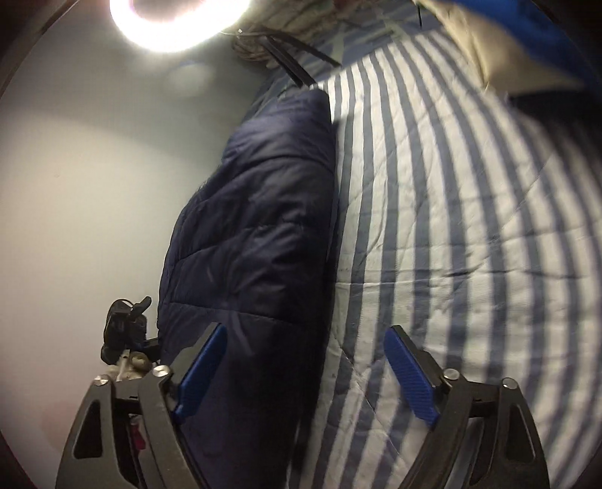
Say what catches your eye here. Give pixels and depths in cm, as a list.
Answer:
- striped bed [470, 226]: 11.2 cm

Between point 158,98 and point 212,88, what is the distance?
21.7cm

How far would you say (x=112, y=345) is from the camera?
0.996ft

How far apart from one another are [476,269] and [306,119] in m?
0.207

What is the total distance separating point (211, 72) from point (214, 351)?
97.0cm

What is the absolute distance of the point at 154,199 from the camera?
53.3cm

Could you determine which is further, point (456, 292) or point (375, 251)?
point (375, 251)

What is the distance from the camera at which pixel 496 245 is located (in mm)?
96

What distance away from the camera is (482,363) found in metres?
0.082

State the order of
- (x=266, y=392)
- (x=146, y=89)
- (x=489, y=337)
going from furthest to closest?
(x=146, y=89), (x=266, y=392), (x=489, y=337)

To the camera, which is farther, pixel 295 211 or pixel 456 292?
pixel 295 211

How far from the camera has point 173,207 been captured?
0.573 metres

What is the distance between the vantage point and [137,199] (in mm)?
500

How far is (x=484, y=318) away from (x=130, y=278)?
66.9 centimetres

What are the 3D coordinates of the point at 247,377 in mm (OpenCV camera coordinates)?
(-36, 82, 141)

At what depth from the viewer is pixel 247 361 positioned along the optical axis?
0.144m

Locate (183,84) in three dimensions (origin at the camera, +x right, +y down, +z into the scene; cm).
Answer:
(-40.9, -60.3, 55.4)

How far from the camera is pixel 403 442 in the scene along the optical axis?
0.311 ft
